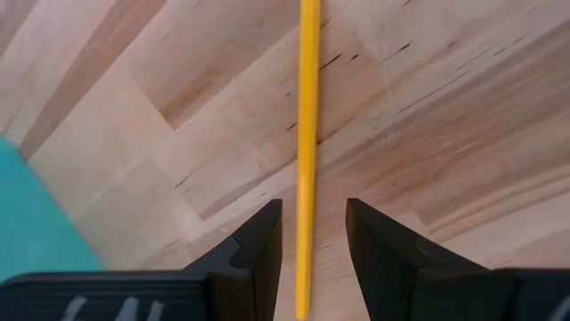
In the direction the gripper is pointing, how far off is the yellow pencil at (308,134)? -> approximately 2.9 centimetres
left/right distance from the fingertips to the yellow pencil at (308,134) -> 0.3 centimetres left
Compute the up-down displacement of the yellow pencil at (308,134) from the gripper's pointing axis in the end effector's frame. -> 2.2 centimetres up
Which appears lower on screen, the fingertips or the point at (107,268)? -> the point at (107,268)
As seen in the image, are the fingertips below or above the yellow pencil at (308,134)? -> below
